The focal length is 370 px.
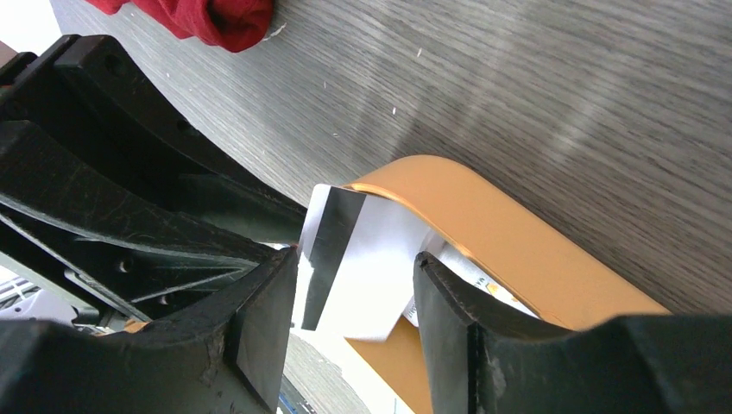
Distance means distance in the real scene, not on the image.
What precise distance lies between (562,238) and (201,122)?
27.3cm

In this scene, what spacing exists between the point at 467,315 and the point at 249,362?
51 millimetres

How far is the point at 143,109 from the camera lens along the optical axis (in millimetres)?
139

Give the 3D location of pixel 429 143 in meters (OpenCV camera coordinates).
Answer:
(0.028, -0.028, 0.154)

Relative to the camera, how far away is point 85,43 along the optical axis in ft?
0.419

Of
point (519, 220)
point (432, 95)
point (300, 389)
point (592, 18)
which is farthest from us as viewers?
point (300, 389)

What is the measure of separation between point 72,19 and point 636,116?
549 millimetres

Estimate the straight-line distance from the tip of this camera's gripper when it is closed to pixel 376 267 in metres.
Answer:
0.011

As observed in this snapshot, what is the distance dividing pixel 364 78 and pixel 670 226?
0.398 feet

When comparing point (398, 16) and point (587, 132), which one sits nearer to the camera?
point (587, 132)

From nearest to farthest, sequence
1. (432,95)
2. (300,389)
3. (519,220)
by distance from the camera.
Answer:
(519,220) < (432,95) < (300,389)

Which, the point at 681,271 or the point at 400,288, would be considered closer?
the point at 681,271

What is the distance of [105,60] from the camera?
0.129 m

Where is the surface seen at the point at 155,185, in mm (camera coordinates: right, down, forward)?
(-88, -11, 160)

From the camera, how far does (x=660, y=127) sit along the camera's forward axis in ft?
0.325

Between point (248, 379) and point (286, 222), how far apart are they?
3.59 inches

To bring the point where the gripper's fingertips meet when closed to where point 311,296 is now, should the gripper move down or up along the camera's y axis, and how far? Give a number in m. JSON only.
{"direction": "down", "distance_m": 0.019}

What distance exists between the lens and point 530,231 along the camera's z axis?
0.119m

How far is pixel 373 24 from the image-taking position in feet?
0.485

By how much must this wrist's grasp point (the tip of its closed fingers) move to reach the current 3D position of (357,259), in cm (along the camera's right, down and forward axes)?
(0.1, 0.1, 0.1)

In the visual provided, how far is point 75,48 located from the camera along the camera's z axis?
126mm

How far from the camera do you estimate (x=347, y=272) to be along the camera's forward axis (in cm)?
15.4

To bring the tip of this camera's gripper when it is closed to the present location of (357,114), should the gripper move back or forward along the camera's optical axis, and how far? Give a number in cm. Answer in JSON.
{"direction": "forward", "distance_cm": 2.5}

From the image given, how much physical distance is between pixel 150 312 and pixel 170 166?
63mm

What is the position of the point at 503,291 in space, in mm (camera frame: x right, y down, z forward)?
(52, 29, 136)

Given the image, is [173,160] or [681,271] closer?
[681,271]

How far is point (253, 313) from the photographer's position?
8.9 cm
